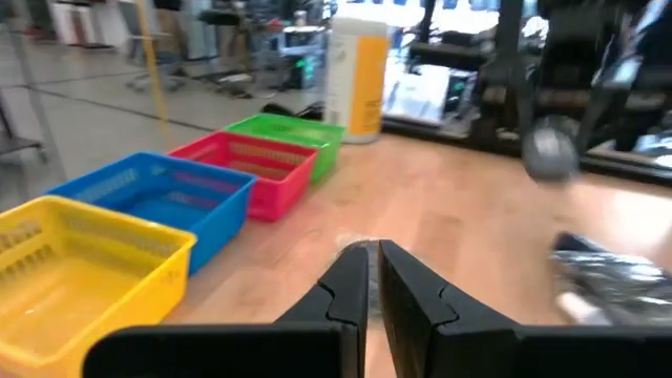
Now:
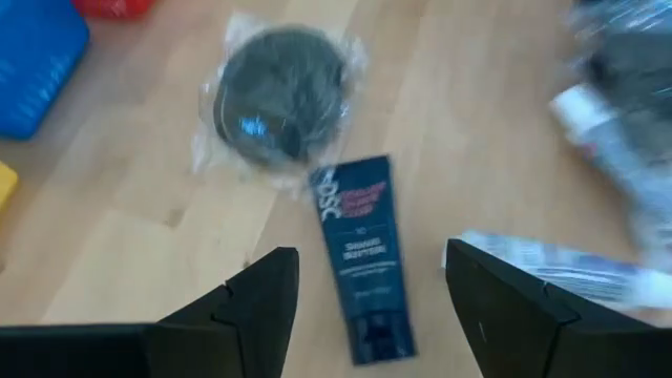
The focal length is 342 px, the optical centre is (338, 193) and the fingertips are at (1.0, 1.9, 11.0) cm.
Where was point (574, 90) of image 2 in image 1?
[569, 294]
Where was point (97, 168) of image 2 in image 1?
[236, 304]
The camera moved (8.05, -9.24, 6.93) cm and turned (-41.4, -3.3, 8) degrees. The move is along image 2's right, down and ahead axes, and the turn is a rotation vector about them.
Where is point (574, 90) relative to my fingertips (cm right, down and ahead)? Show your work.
Same point in image 1: (569, 294)
Lens distortion: small
Corrected for the turn = (569, 294) rotated by (41.4, 3.3, -8) degrees = (618, -9)
Parallax in y = -9 − 90 = -99 px
Pixels from centre = -9 − 193 = -202 px
Depth = (focal length × move down − pixels from centre × move ahead) ÷ parallax = (342 × (-9.24) − (-202) × 6.93) ÷ (-99) = (-3160.08 − (-1399.86)) ÷ (-99) = -1760.22 ÷ (-99) = 17.8 cm
Right of the camera ≈ 12.5 cm
Down from the camera ≈ -5.4 cm
Offset = (right, down, depth) − fingertips = (12.5, -5.4, 17.8) − (1.0, 1.9, 11.0) = (11.5, -7.3, 6.8) cm
Between the fingers? no
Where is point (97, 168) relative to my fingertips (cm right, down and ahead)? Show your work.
Same point in image 1: (236, 304)
Lens distortion: small
Corrected for the turn = (236, 304) rotated by (41.4, 3.3, -8) degrees = (254, 59)
Parallax in x = 254 − 97 = 157 px
Pixels from centre = 254 − 338 = -84 px
Depth = (focal length × move right − pixels from centre × move ahead) ÷ parallax = (342 × 8.05 − (-84) × 6.93) ÷ 157 = (2753.1 − (-582.12)) ÷ 157 = 3335.22 ÷ 157 = 21.2 cm
Right of the camera ≈ -15.2 cm
Down from the camera ≈ -1.6 cm
Offset = (right, down, depth) − fingertips = (-15.2, -1.6, 21.2) − (1.0, 1.9, 11.0) = (-16.2, -3.5, 10.2) cm
Between the fingers? no
